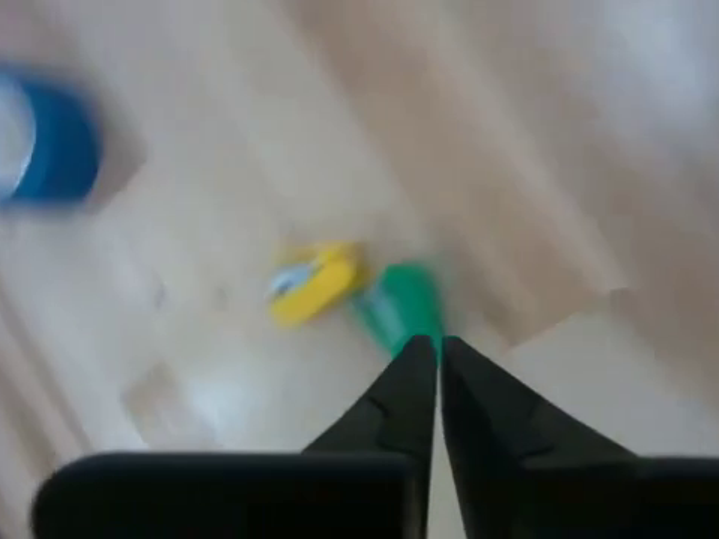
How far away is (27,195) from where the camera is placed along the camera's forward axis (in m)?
0.21

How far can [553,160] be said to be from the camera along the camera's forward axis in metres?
0.15

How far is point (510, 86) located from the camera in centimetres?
15.3

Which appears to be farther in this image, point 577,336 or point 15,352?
point 15,352

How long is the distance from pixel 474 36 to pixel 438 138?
34 mm

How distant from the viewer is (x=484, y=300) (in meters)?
0.17

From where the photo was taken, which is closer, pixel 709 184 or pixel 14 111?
pixel 709 184

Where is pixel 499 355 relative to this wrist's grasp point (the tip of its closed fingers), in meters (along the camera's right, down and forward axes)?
(0.031, 0.011, 0.058)

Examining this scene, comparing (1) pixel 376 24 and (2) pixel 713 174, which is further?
(1) pixel 376 24

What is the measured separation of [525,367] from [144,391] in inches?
6.92

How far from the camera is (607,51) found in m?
0.14

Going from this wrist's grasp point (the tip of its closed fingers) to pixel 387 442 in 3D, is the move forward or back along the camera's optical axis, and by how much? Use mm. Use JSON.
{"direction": "back", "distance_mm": 47}

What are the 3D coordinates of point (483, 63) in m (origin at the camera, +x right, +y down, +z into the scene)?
(0.040, -0.067, 0.155)

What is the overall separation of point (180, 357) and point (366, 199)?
11.5cm

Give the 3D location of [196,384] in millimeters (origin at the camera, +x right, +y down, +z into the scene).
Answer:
(-72, 51, 222)

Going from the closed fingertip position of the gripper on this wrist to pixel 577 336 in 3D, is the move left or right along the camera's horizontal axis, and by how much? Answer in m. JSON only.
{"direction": "right", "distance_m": 0.053}

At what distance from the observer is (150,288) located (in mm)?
225

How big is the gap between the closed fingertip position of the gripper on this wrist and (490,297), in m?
0.06

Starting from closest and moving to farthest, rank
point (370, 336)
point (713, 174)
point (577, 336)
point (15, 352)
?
point (713, 174) < point (577, 336) < point (370, 336) < point (15, 352)

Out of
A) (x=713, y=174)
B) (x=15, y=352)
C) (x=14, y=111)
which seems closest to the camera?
(x=713, y=174)

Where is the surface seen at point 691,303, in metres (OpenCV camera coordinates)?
(0.100, 0.010, 0.140)

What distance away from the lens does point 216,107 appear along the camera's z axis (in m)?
0.20

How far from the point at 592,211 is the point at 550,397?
6.3cm

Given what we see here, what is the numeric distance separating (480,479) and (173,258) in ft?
0.59

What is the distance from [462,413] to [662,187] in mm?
105

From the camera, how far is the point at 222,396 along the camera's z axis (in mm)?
217

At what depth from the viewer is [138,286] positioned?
0.23 m
